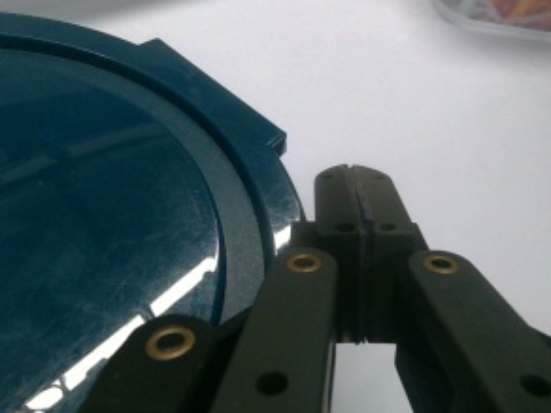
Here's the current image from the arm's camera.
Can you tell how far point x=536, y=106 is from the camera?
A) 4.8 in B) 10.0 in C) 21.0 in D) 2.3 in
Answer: B) 10.0 in
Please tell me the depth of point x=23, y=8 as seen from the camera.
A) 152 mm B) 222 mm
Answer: B) 222 mm
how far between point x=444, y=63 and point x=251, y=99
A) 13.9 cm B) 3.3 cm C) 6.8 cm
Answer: A) 13.9 cm
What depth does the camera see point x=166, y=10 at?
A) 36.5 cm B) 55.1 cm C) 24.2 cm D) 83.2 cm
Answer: C) 24.2 cm
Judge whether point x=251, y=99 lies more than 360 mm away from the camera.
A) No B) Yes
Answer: A) No
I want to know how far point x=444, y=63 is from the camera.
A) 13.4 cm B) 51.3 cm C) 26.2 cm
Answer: C) 26.2 cm
